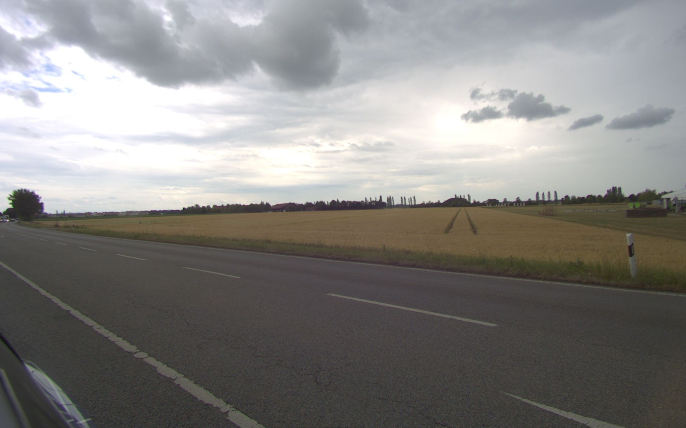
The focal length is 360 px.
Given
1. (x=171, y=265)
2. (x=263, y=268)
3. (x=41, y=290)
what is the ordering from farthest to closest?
(x=171, y=265) > (x=263, y=268) > (x=41, y=290)

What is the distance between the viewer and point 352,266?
34.2 feet

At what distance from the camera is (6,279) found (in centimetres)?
894

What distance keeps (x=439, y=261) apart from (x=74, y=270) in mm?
10538

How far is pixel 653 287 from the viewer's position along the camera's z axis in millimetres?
6819

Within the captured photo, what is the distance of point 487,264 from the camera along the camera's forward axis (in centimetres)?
949

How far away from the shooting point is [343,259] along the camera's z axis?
1192cm

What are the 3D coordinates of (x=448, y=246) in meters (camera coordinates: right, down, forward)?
(4.84, 1.44, 15.56)

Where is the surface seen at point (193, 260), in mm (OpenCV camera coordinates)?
(-5021, 1610, 12440)

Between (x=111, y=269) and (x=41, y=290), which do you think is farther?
(x=111, y=269)

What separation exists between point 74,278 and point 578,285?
11.6 m

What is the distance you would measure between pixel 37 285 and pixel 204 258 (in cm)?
553

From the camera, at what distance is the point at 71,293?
23.2 ft

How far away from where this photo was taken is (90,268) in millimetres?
10783

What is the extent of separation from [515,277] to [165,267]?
9442mm

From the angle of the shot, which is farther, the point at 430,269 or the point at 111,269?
the point at 111,269

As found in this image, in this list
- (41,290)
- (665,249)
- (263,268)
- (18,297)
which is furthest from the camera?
(665,249)

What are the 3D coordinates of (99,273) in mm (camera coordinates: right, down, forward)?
(-6478, 1601, 9711)

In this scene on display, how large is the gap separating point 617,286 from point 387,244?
397 inches

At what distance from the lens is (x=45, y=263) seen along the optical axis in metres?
12.3

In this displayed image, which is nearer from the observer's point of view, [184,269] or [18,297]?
[18,297]

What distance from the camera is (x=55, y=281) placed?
27.7 ft

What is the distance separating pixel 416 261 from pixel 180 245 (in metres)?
13.9
